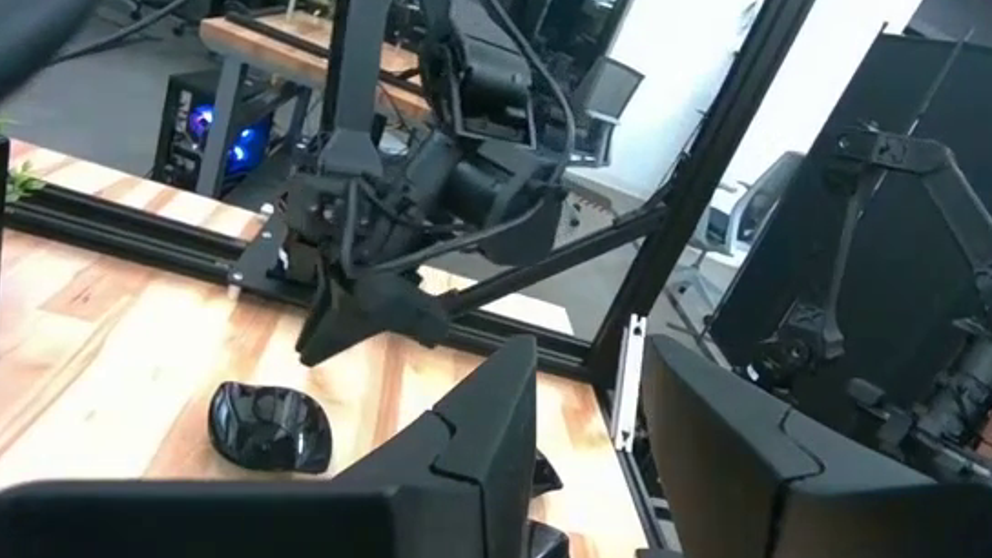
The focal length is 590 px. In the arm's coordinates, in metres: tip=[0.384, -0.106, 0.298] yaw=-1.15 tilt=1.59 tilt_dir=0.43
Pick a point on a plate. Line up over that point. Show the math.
Plate: pixel (267, 425)
Where the gripper would land: below the picture
Gap right in the picture ~ -0.129 m
Gap up in the picture ~ 0.272 m
Picture right, in the arm's axes = (cos(yaw), sin(yaw)) = (cos(-1.15), sin(-1.15)) = (0.408, -0.913)
Picture up, in the arm's axes = (-sin(yaw), cos(yaw)) = (0.913, 0.408)
Move = gap right * picture right + gap up * picture up = -0.129 * (0.408, -0.913) + 0.272 * (0.913, 0.408) = (0.196, 0.229) m
Target = tip + move = (0.384, -0.106) + (0.196, 0.229) = (0.580, 0.123) m
Distance to move = sqrt(0.196**2 + 0.229**2) = 0.301 m
Lined up before the move (within 0.02 m)? 0.301 >= 0.02, so no
